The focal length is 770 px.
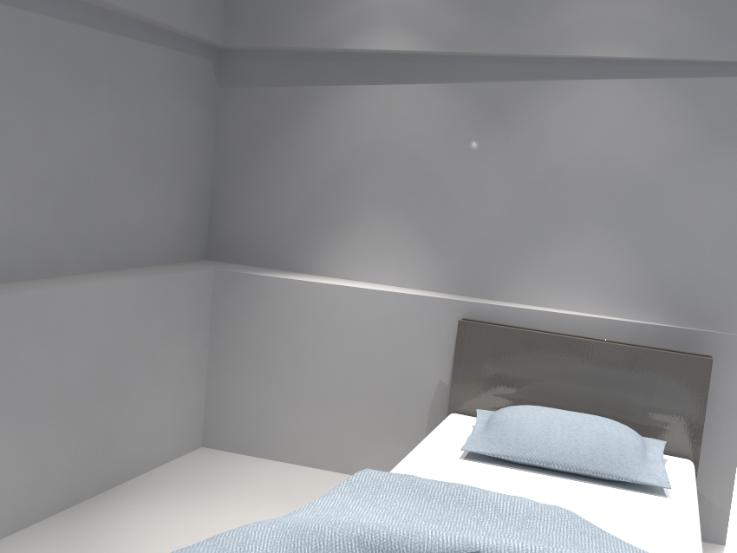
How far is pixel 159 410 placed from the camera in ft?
11.5

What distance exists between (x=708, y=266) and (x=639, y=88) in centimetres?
80

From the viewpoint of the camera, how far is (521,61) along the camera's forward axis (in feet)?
11.2

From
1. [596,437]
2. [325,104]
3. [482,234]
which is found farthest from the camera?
[325,104]

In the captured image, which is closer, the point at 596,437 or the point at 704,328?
the point at 596,437

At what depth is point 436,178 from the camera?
3.59 meters

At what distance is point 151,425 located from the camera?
347 cm

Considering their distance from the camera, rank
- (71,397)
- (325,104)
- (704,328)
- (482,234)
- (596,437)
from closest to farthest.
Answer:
1. (596,437)
2. (71,397)
3. (704,328)
4. (482,234)
5. (325,104)

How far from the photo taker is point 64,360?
2941mm

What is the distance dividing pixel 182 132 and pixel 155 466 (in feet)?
5.22

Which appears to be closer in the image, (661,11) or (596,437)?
(596,437)

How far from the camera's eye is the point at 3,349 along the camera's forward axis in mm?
2676

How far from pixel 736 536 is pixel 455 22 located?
8.45 ft

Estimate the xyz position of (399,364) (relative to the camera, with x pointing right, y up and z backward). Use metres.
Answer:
(0.14, -0.41, -3.56)

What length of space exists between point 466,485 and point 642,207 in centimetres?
158

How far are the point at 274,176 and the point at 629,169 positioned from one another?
1.71 meters

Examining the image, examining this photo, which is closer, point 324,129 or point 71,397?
point 71,397

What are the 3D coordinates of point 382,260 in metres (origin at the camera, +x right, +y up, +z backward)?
(0.07, 0.08, -3.72)

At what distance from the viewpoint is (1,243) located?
2.80 meters

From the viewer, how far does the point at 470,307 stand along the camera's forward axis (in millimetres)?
3446

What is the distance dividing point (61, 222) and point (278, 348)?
1.16m

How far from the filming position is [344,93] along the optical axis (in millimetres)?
3719

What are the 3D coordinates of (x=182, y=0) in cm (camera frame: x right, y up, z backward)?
(-84, 125, -345)
